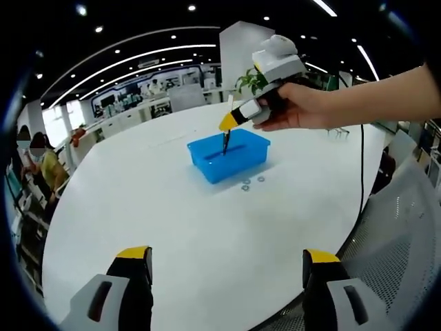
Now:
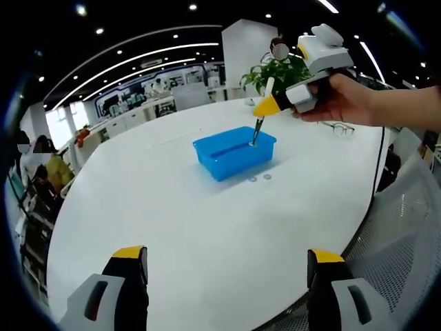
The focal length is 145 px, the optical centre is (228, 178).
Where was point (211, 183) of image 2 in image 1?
[206, 185]
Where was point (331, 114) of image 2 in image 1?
moved
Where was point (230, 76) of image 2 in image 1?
[226, 78]
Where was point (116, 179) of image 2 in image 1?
[110, 180]
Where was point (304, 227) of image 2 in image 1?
[297, 230]
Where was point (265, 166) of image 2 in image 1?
[259, 168]
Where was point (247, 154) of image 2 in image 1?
[241, 156]
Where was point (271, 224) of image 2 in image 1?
[264, 226]
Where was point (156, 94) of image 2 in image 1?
[152, 94]
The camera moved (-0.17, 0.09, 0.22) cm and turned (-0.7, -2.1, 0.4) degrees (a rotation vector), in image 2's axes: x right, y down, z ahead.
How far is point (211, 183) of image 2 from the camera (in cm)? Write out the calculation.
Same point in image 1: (206, 185)
Lens distortion: small
Without the rotation = (206, 185) rotated by (0.7, 2.1, -0.4) degrees = (211, 183)
Parallax in x = 211 − 211 = 0 px, too small to triangulate
Estimated depth ≈ 29.8 cm
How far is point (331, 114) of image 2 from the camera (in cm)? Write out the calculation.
Same point in image 1: it moved, so can't triangulate
Estimated depth ≈ 16.9 cm
